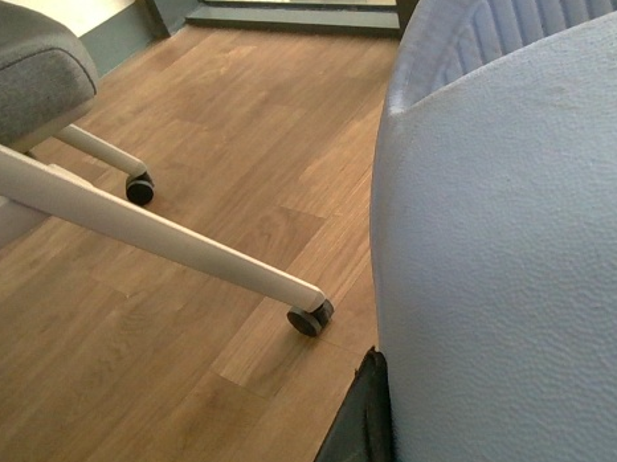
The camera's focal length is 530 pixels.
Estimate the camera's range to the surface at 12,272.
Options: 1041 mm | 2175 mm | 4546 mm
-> 1041 mm
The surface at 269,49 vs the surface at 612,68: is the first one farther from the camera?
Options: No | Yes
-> Yes
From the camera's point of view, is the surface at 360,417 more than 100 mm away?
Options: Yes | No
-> No
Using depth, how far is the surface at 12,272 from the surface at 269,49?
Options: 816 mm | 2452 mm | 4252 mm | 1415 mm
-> 816 mm
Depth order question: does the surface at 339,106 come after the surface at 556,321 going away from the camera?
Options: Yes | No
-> Yes
